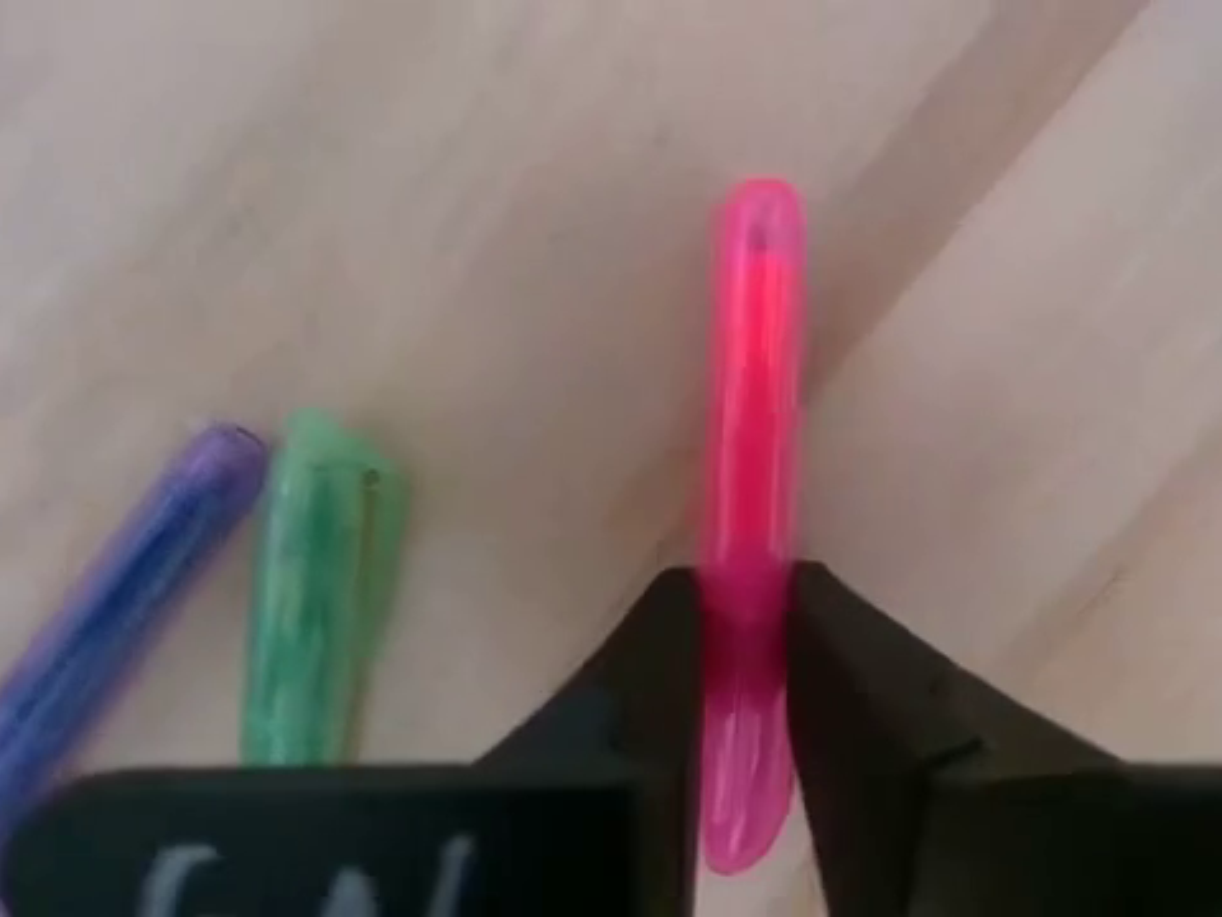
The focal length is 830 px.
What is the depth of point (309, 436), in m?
0.10
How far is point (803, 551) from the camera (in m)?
0.11
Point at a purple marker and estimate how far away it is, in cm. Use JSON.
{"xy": [80, 635], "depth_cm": 9.8}
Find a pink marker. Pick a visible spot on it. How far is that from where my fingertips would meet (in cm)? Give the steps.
Where the fingertips would meet: at (747, 610), depth ≈ 11.0 cm
Pink marker: at (752, 383), depth ≈ 9.8 cm
Ahead = object depth - fingertip depth = 9.8 - 11.0 = -1.2 cm
Right of the fingertips ≈ 0.0 cm
Down from the fingertips ≈ -2.9 cm
Total distance = √(ahead² + right² + down²) = √((-1.2)² + 0.0² + (-2.9)²) = 3.1 cm
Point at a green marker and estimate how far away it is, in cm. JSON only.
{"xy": [319, 599], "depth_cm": 9.9}
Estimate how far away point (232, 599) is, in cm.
10.2
